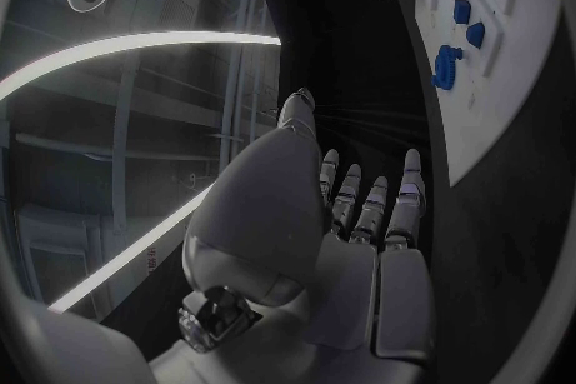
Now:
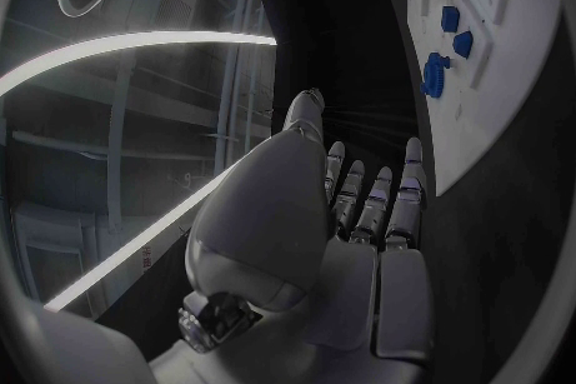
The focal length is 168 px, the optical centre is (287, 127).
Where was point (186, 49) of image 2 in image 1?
[190, 50]
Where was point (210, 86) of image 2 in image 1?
[214, 87]
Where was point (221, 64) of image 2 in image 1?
[225, 64]
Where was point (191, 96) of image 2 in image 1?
[195, 97]
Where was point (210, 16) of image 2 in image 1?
[213, 17]
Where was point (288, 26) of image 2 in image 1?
[290, 26]
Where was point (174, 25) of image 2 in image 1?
[177, 26]
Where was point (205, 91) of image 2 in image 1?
[209, 92]
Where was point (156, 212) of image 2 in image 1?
[161, 212]
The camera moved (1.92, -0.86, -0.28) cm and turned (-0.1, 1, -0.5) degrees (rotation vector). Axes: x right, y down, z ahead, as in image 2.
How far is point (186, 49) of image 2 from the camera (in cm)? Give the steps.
In image 1: (190, 50)
Lens distortion: too large to triangulate
Estimated depth ≈ 193.8 cm
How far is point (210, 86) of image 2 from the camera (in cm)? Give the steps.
In image 1: (214, 87)
Lens distortion: too large to triangulate
Estimated depth ≈ 223.7 cm
